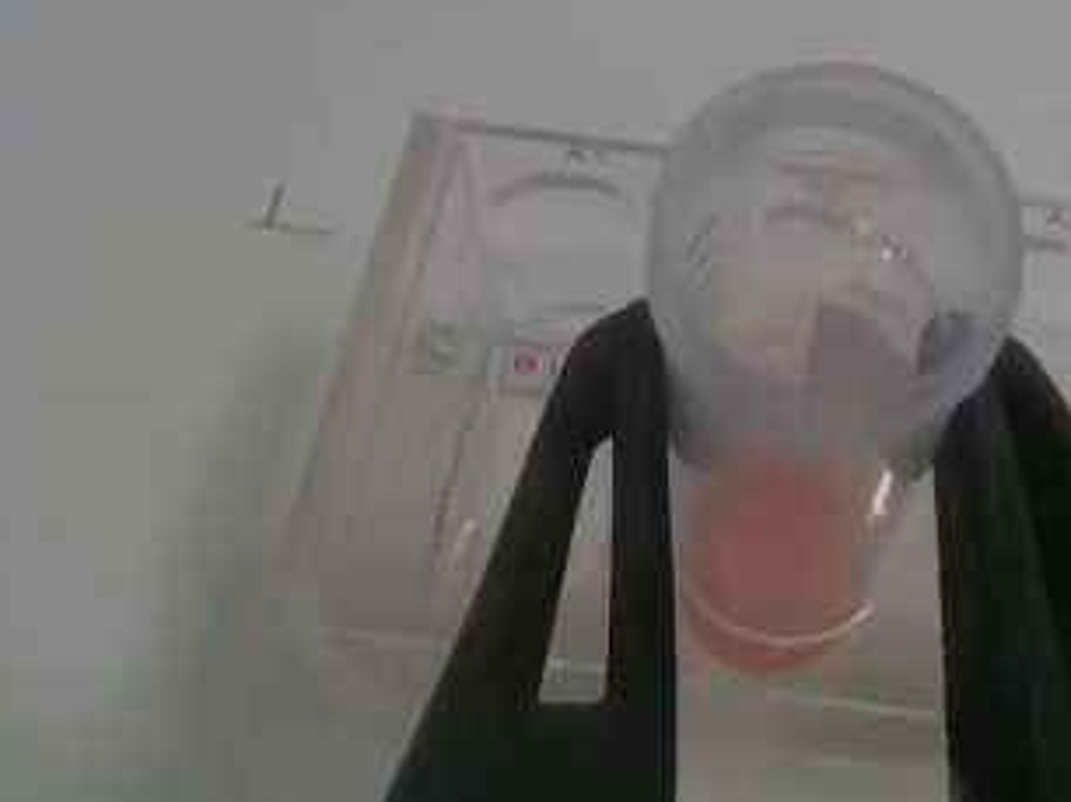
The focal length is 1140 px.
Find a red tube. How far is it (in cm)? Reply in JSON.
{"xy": [824, 334], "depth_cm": 12.2}
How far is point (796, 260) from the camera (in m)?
0.118
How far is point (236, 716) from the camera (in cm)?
20.7
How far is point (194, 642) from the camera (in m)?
0.213
